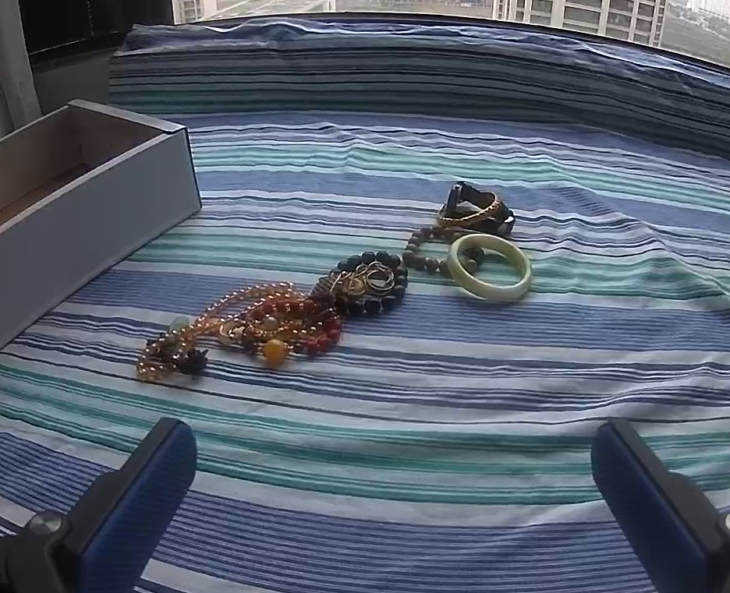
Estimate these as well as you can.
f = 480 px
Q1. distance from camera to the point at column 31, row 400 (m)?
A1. The point at column 31, row 400 sits about 0.314 m away.

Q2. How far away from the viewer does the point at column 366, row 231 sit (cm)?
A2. Around 47.2 cm.

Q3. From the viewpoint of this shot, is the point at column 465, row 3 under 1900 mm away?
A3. Yes

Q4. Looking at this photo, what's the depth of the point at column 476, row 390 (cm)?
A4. Roughly 32.4 cm from the viewpoint.

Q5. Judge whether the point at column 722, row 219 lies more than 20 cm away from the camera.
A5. Yes

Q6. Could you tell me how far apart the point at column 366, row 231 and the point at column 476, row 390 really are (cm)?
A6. Straight line: 21.0 cm.

